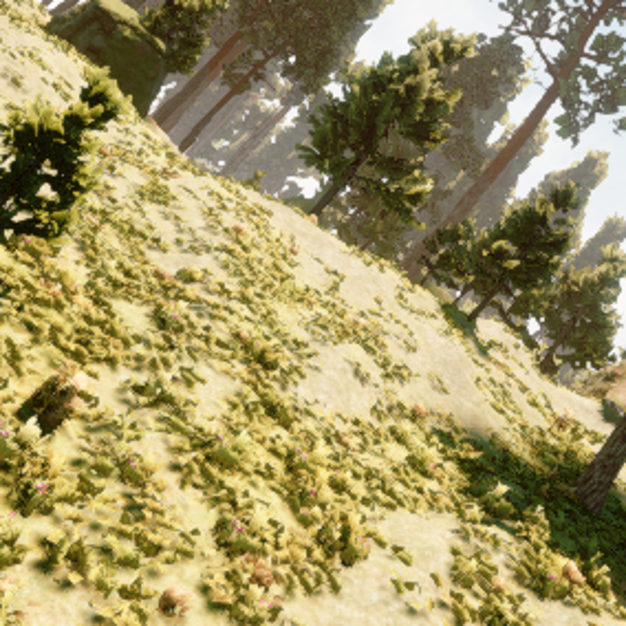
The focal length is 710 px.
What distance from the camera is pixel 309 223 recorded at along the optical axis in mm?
23521

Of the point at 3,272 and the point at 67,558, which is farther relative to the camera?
the point at 3,272

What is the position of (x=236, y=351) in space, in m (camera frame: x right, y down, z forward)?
(-1.29, 0.62, 13.68)

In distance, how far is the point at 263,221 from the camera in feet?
69.6

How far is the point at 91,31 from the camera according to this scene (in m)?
27.2

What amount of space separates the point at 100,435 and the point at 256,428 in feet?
8.23

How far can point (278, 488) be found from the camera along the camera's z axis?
1081 centimetres

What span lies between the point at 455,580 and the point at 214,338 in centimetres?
590

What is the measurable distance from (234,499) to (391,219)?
40625 mm

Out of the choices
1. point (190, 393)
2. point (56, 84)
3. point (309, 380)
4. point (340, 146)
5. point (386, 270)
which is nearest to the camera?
point (190, 393)

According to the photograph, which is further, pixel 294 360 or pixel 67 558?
pixel 294 360

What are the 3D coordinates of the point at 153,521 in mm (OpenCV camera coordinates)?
(-1770, 2363, 9181)

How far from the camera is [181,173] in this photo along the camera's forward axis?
22.0 m

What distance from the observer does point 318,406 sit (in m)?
14.1

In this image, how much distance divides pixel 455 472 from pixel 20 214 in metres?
9.87

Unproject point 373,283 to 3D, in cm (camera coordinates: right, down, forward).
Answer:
(193, -98, 2155)

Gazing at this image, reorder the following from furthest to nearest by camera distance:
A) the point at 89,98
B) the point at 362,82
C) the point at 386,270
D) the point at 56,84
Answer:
the point at 362,82 > the point at 386,270 > the point at 56,84 > the point at 89,98

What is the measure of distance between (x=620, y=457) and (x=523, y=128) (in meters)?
45.7

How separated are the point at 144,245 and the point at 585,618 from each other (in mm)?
11233

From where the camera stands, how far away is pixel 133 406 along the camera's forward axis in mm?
11095

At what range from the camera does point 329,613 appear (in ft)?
30.6

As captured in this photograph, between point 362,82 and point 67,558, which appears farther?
point 362,82

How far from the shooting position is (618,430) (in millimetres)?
16803
